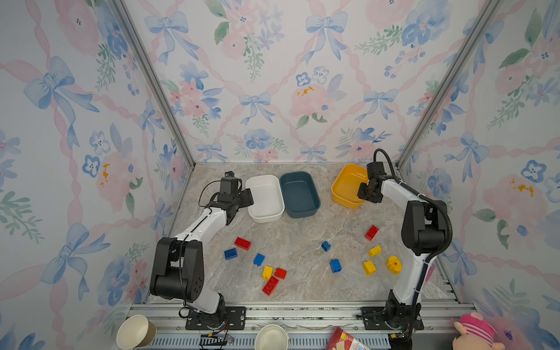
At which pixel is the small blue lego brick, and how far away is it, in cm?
(326, 246), 89.6 cm
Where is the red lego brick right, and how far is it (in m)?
(371, 233), 0.943 m
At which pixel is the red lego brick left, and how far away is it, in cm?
(242, 243), 91.1 cm
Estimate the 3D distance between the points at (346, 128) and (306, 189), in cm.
36.7
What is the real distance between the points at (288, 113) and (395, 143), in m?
0.611
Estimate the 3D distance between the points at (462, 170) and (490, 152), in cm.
11.8
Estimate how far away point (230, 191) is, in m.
0.710
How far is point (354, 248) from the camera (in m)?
0.922
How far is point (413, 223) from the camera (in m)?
0.555
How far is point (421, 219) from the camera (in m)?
0.556
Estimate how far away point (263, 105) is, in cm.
100.3
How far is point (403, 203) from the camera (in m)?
0.635
